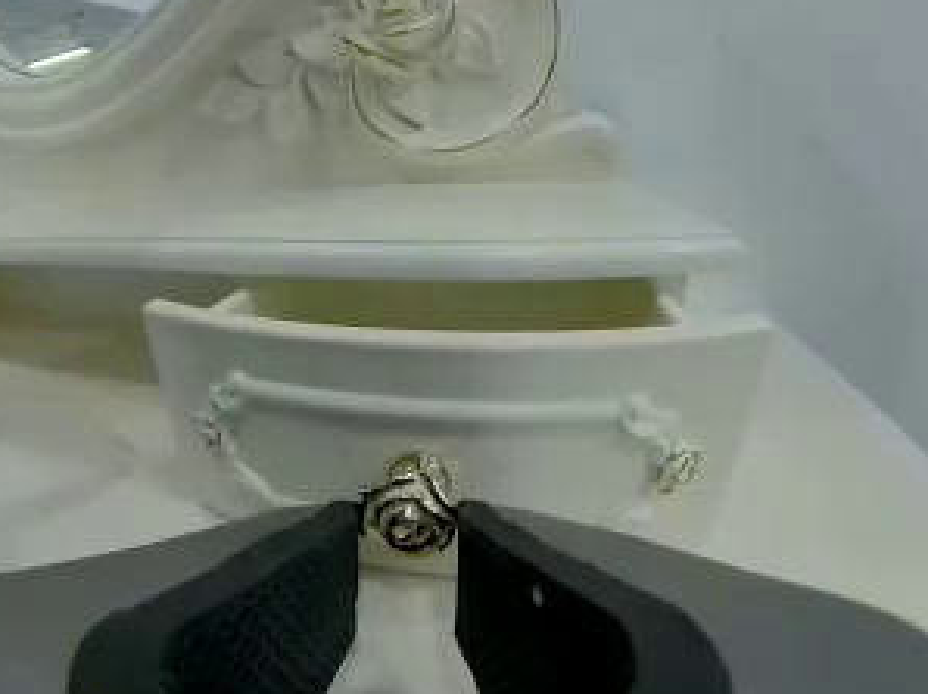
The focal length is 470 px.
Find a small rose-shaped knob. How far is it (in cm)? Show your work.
Location: (406, 511)
Edge pixels: (362, 505), (456, 505)
Apparent size = 456 - 362 = 94 px
Physical size ≈ 2.1 cm
Distance = focal length × physical size / apparent size = 470 × 2.1 / 94 = 10.5 cm
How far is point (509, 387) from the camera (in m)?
0.104
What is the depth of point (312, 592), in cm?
8.1
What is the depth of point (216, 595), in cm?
6.1
